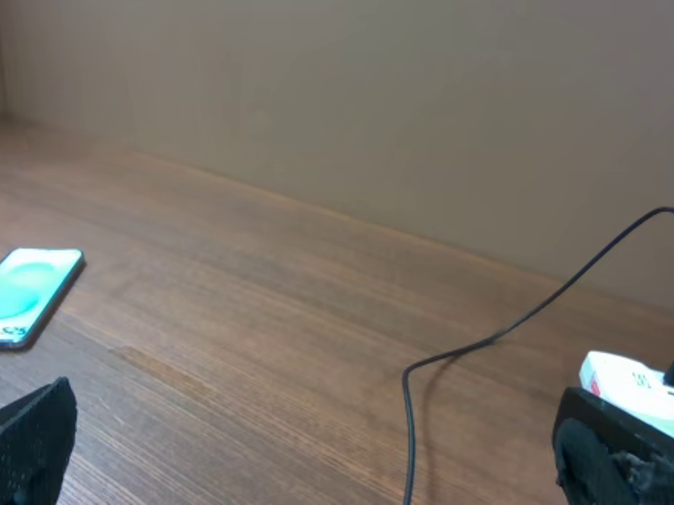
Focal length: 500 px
Q: Imagine wiping the image blank with a sideways stroke beginning at the left border. Does the white adapter vanish ahead of the centre point?
A: No.
Q: Someone directly behind the camera, looking where it looks, wants to face the white adapter. Should they turn left or right?
A: Right.
